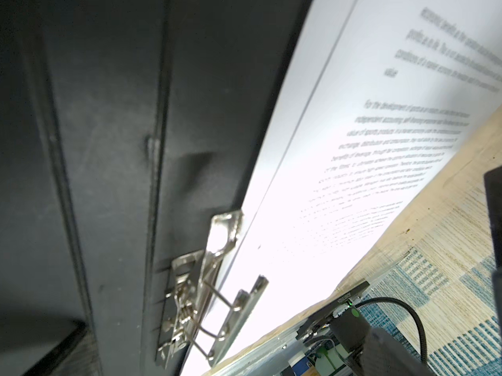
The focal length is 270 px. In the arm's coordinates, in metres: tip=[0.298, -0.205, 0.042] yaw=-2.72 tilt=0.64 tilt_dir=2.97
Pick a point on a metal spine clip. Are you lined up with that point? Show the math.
Metal spine clip: at (199, 298)
Spot straight below the gripper: (198, 275)
Gap right in the image ~ -0.001 m
Gap up in the image ~ -0.019 m
Image right, in the arm's axes = (cos(yaw), sin(yaw)) = (cos(-2.72), sin(-2.72)) = (-0.912, -0.409)
Image up, in the arm's axes = (-sin(yaw), cos(yaw)) = (0.409, -0.912)
Move = gap right * image right + gap up * image up = -0.001 * (-0.912, -0.409) + (-0.019) * (0.409, -0.912) = (-0.007, 0.018) m
Goal = tip + move = (0.298, -0.205) + (-0.007, 0.018) = (0.291, -0.187) m
Distance to move = sqrt((-0.007)**2 + 0.018**2) = 0.019 m
Lined up (within 0.02 m)? 0.019 < 0.02, so yes
